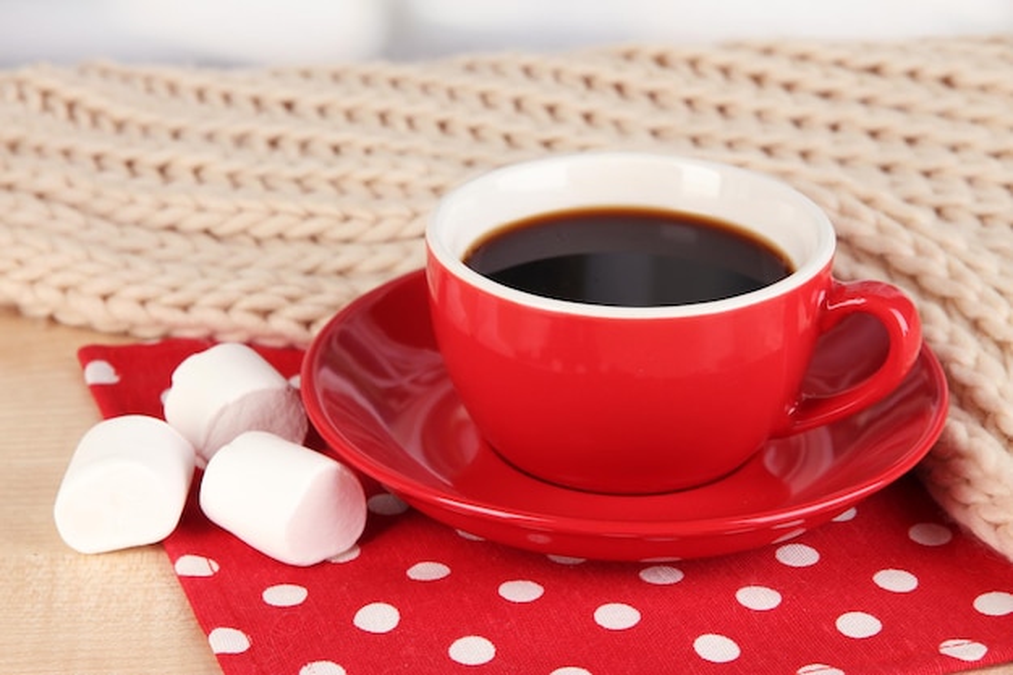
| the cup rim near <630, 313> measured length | 93 millimetres. |
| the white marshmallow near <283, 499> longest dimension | 38 millimetres. |
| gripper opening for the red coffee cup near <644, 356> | 77 millimetres. |
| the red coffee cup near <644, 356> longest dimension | 111 millimetres. |
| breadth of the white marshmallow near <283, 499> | 26 millimetres. |
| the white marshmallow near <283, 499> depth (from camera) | 493 millimetres. |
